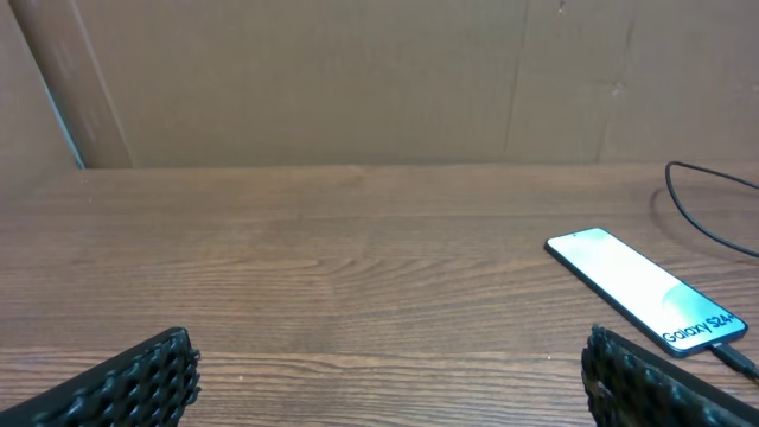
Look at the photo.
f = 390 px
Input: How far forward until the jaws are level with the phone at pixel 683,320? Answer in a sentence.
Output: In the gripper's forward direction, the gap from the tips to the phone at pixel 683,320 measures 16.9 cm.
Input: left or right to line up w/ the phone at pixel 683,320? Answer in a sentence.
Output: Compared with the jaws, the phone at pixel 683,320 is off to the right.
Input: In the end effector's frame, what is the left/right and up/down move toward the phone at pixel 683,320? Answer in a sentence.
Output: Move the gripper 24.6 cm to the right and 14.1 cm down.
